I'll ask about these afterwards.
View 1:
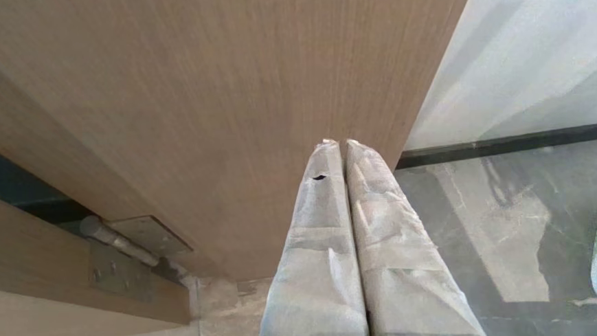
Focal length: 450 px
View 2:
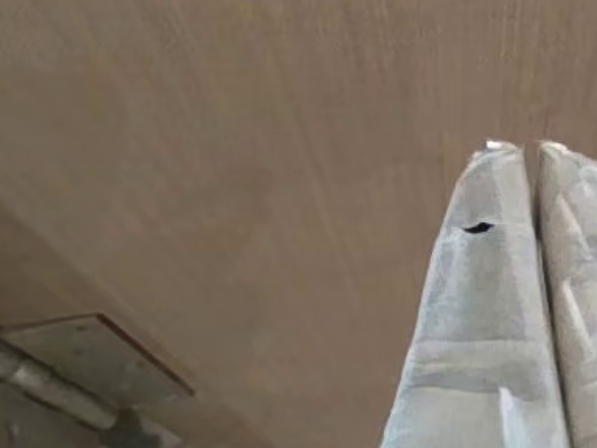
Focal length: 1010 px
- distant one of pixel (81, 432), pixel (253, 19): Pixel (81, 432)
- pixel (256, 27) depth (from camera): 0.21 m
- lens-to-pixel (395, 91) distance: 0.23 m
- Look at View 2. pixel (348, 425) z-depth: 0.61 m
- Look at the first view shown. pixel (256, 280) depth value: 0.69 m
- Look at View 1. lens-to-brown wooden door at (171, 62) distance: 0.18 m
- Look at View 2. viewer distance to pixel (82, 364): 0.47 m
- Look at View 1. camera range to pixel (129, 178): 0.29 m
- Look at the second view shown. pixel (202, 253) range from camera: 0.33 m
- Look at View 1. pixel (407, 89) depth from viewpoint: 0.23 m
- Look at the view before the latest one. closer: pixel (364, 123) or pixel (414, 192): Pixel (364, 123)
